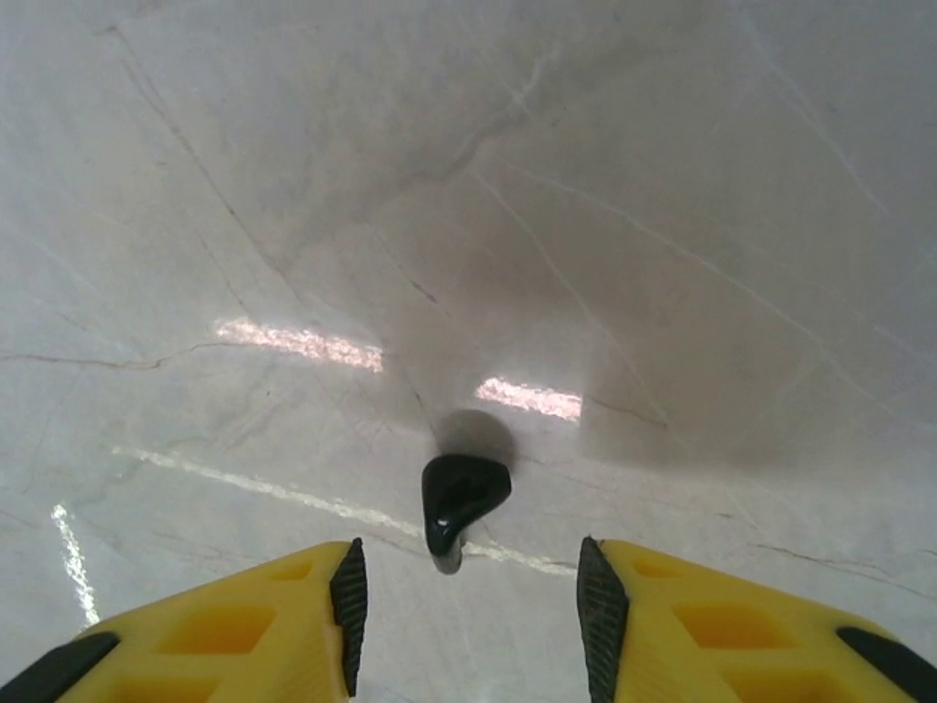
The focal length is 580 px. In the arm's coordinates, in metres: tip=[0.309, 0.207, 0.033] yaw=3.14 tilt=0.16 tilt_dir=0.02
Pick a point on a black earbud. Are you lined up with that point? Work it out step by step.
Black earbud: at (463, 486)
Going straight down, the gripper lands at: (482, 513)
Error right in the image: about -0.003 m
Error up in the image: about 0.005 m
Image right, in the arm's axes = (cos(yaw), sin(yaw)) = (cos(3.14), sin(3.14)) = (-1.000, 0.002)
Image up, in the arm's axes = (-sin(yaw), cos(yaw)) = (-0.002, -1.000)
Move = error right * image right + error up * image up = -0.003 * (-1.000, 0.002) + 0.005 * (-0.002, -1.000) = (0.003, -0.005) m
Goal = tip + move = (0.309, 0.207) + (0.003, -0.005) = (0.312, 0.202) m
Length of the move = sqrt(0.003^2 + (-0.005)^2) = 0.006 m
Lined up (within 0.02 m)? 0.006 < 0.02, so yes
